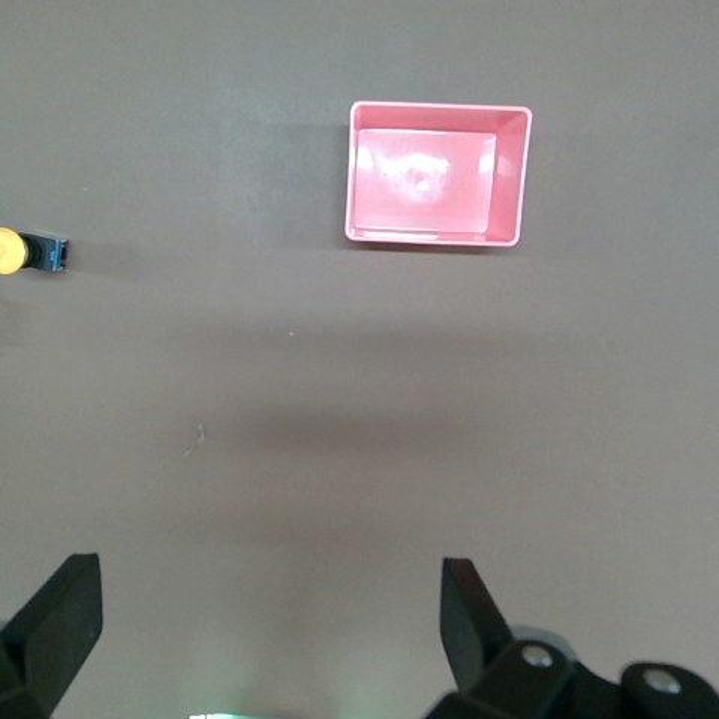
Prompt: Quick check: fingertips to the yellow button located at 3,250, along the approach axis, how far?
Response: Something like 33.7 cm.

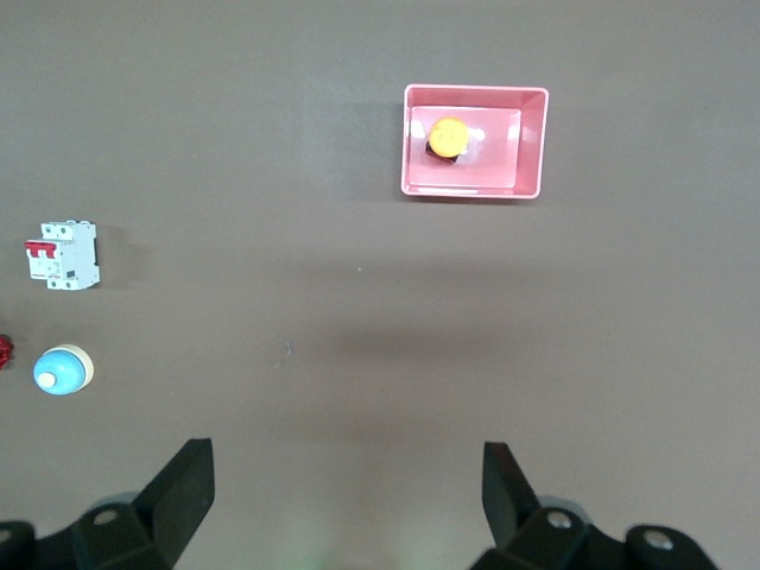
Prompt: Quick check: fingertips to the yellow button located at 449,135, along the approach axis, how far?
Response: Something like 31.4 cm.

